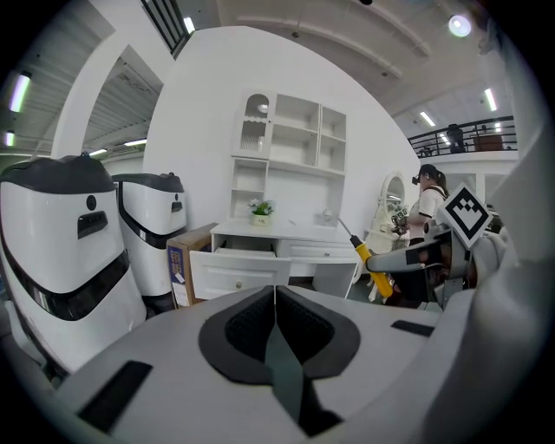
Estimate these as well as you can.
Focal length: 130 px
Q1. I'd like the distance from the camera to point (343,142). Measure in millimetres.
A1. 1033 millimetres from the camera.

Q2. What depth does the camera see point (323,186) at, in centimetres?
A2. The camera is 131.4 centimetres from point (323,186).

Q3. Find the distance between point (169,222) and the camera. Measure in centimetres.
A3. I'd say 75.9 centimetres.

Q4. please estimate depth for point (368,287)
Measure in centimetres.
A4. I'd say 145.1 centimetres.

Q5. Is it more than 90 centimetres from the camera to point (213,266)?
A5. no

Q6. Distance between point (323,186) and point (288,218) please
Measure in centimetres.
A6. ~51.4 centimetres

